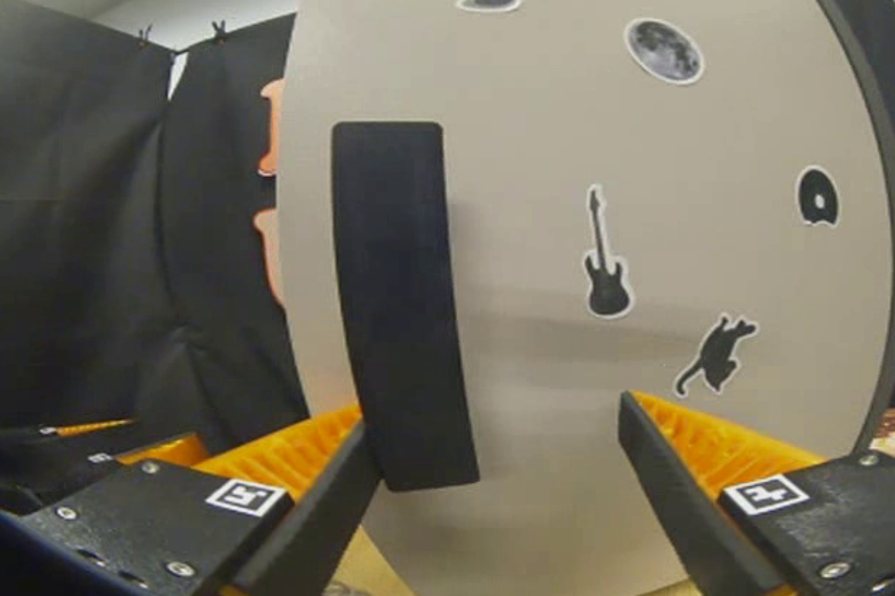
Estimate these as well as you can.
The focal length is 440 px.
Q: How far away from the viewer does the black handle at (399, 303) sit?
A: It's roughly 11.9 centimetres from the lens.
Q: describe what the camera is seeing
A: A gripper with two orange and black fingers is in front of a light grey panel with a long black bar and several stickers on it, with black curtains off to the left.
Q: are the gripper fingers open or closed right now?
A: open
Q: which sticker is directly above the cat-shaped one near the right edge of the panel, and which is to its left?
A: The dark rounded sticker with a hole-like shape is above and to the right of it, and the guitar sticker is up and to its left.
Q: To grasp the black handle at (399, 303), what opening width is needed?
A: My estimate is 3.3 centimetres.
